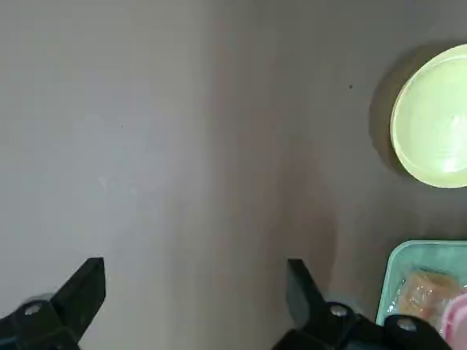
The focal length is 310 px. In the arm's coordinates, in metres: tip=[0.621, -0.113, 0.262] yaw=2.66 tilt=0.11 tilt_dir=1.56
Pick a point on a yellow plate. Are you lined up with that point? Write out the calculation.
Yellow plate: at (429, 118)
Where the gripper would land: (200, 156)
Gap right in the picture ≈ 0.306 m
Gap up in the picture ≈ 0.048 m
Picture right, in the arm's axes = (cos(yaw), sin(yaw)) = (cos(2.66), sin(2.66)) = (-0.886, 0.463)
Picture up, in the arm's axes = (-sin(yaw), cos(yaw)) = (-0.463, -0.886)
Move = gap right × picture right + gap up × picture up = 0.306 × (-0.886, 0.463) + 0.048 × (-0.463, -0.886) = (-0.293, 0.099) m
Goal = tip + move = (0.621, -0.113) + (-0.293, 0.099) = (0.328, -0.014) m
Distance to move = √((-0.293)² + 0.099²) = 0.309 m
Lined up (within 0.02 m)? 0.309 ≥ 0.02, so no
